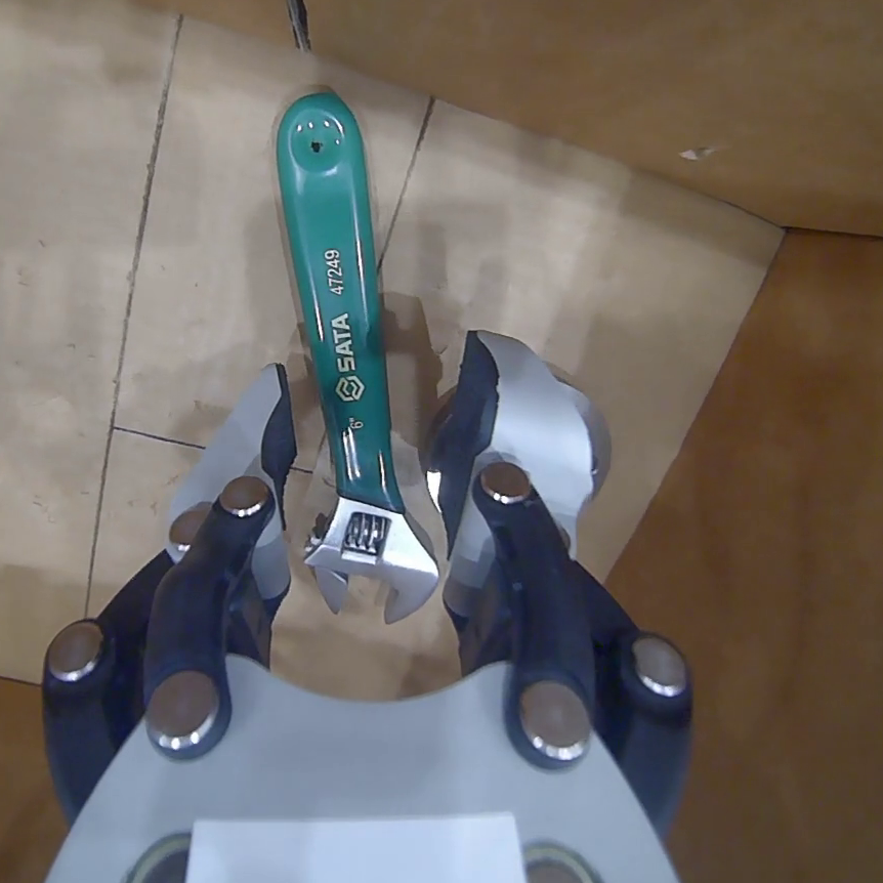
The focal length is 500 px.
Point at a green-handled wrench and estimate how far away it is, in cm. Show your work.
Location: (369, 536)
Endpoints: (291, 105), (373, 576)
Size in pixels = √((373 − 291)² + (576 − 105)²) = 478 px
Actual size ≈ 13.5 cm
Distance = focal length × actual size / size in pixels = 500 × 13.5 / 478 = 14.1 cm
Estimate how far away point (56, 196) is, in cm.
12.1
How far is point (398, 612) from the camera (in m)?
0.166
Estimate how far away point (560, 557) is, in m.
0.078
